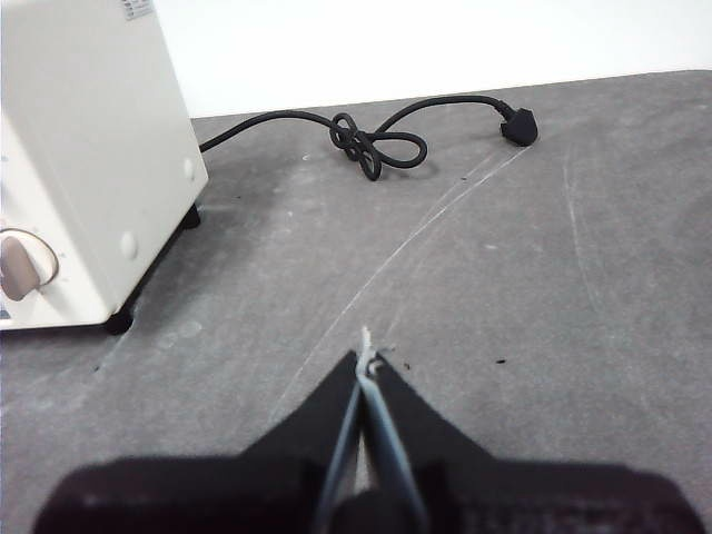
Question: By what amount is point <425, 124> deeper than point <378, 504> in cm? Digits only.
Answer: 51.5

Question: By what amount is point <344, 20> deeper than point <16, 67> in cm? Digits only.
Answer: 42.4

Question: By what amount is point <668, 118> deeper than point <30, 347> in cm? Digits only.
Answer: 20.6

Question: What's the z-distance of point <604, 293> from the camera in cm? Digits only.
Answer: 32.0

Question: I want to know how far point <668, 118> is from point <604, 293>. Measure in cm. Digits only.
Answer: 33.6

